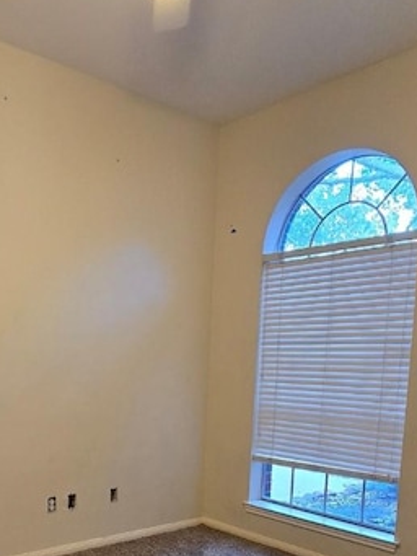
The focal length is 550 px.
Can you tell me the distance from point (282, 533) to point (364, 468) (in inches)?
29.4

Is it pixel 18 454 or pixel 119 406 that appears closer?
pixel 18 454

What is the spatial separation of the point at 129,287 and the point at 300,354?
1208 millimetres

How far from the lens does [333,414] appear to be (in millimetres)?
3503

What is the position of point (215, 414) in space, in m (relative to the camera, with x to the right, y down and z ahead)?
(0.05, 1.05, 4.13)

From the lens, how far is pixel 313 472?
3576 millimetres

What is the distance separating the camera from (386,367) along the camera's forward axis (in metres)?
3.35

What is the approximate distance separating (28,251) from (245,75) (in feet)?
5.37

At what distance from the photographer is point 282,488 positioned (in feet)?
12.5

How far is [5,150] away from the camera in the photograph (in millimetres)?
3275

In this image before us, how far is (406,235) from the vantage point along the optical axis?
343 cm

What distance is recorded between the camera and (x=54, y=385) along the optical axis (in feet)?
10.8

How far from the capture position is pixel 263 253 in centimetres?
409

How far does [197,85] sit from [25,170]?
47.9 inches

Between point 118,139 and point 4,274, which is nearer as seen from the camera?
point 4,274

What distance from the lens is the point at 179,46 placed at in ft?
11.3

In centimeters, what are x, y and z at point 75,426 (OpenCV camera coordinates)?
(-84, 94, 334)

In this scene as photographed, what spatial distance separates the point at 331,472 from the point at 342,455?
0.42 feet

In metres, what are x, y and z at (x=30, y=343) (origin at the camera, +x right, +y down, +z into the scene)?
(-1.06, 0.39, 3.20)

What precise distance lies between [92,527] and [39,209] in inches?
79.6

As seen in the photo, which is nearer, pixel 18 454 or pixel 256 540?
pixel 18 454
